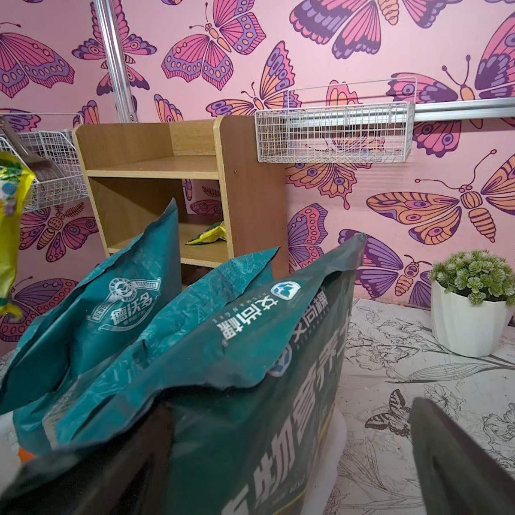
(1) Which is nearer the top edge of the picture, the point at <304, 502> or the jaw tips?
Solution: the jaw tips
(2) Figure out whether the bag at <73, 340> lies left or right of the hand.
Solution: left
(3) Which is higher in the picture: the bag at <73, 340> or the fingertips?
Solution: the bag at <73, 340>
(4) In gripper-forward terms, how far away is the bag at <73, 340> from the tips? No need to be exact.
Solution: 5 in
